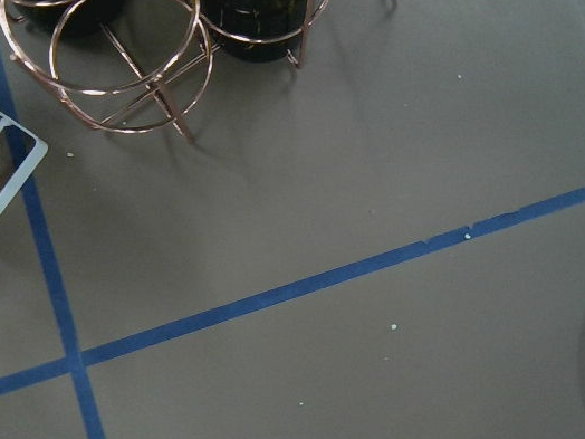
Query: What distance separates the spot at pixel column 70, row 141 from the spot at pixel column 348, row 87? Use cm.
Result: 18.1 cm
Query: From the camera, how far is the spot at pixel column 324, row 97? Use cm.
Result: 34.3 cm
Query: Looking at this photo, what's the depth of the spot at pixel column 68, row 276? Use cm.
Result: 32.0 cm
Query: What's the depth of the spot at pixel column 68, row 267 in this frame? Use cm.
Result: 32.1 cm
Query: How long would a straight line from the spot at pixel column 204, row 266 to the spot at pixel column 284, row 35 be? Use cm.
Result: 14.8 cm
